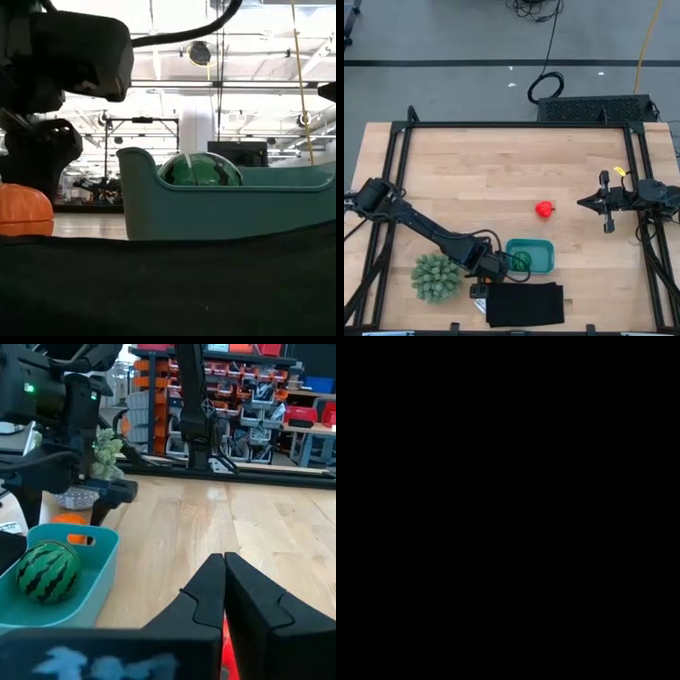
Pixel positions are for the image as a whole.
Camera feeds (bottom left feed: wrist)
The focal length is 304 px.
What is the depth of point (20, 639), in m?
0.034
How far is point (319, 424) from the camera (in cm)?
223.7
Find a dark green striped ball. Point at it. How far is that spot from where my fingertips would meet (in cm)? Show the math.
Where the fingertips would meet: at (221, 564), depth ≈ 10.9 cm
Dark green striped ball: at (48, 572), depth ≈ 28.0 cm
Ahead = object depth − fingertip depth = 28.0 − 10.9 = 17.1 cm
Right of the fingertips ≈ -14.5 cm
Down from the fingertips ≈ 3.6 cm
Straight-line distance = √(ahead² + right² + down²) = √(17.1² + (-14.5)² + 3.6²) = 22.7 cm
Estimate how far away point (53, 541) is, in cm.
30.7
